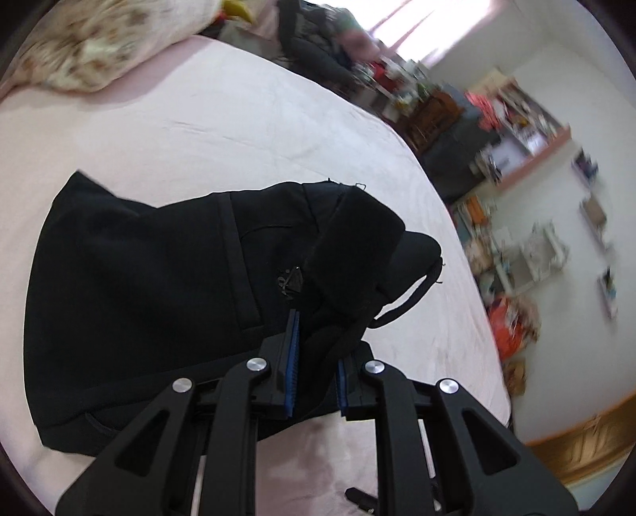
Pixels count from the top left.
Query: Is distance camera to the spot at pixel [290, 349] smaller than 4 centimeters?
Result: Nope.
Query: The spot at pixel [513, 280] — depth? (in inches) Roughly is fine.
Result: About 62 inches.
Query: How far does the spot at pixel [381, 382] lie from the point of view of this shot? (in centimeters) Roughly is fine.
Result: About 7 centimeters.
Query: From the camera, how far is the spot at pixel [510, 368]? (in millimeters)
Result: About 1141 millimeters.
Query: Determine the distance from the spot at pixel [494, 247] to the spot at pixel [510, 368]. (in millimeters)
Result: About 1054 millimeters.
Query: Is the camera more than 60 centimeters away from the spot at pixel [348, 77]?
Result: Yep.
